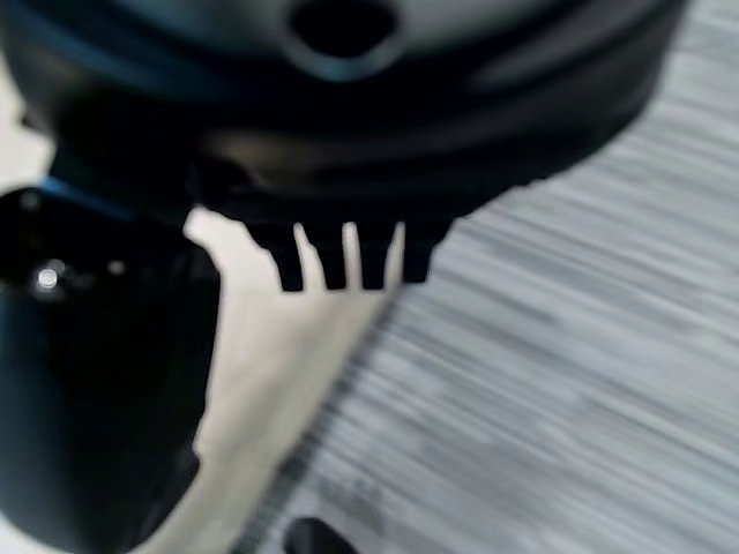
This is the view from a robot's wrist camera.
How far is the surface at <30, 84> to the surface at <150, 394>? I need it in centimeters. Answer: Around 5.8 centimeters
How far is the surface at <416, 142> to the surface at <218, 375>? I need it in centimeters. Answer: Around 26.4 centimeters
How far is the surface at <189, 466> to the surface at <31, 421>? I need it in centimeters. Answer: Around 4.4 centimeters
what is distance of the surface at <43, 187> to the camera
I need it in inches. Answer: Around 2.7 inches
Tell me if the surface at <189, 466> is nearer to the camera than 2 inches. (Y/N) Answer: N
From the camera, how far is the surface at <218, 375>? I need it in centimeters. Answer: Around 27.4 centimeters
